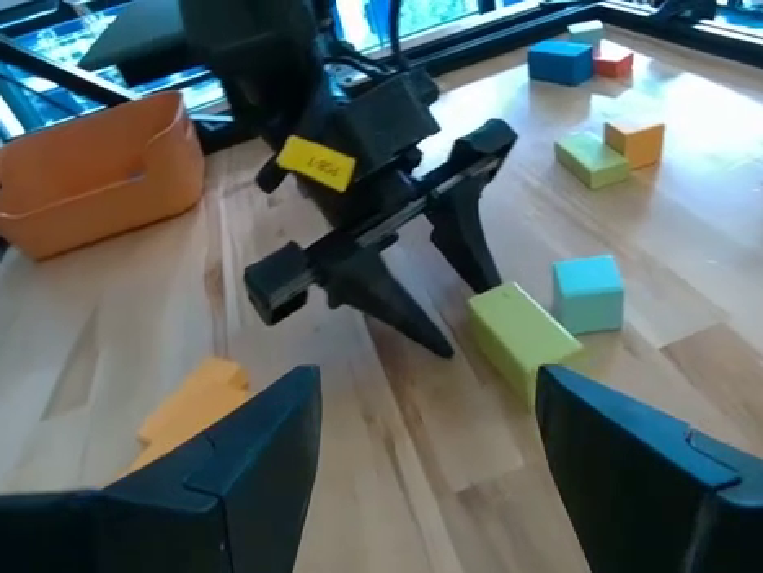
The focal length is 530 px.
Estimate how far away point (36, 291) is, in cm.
45.2
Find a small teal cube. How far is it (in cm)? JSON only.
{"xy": [587, 278], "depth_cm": 27.1}
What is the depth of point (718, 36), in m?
0.498
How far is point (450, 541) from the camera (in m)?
0.215
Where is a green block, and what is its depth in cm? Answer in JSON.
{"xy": [525, 342], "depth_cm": 24.9}
